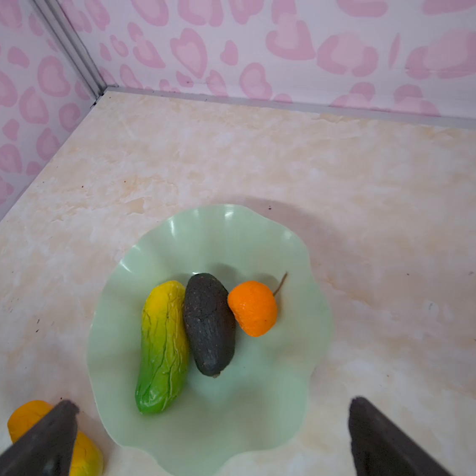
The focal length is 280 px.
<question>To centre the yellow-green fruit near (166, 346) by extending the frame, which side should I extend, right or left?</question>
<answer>left</answer>
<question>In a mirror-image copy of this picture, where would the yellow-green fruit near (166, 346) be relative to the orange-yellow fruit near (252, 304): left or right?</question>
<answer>right</answer>
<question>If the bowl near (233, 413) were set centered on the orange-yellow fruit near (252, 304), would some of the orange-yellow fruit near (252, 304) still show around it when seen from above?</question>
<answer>no</answer>
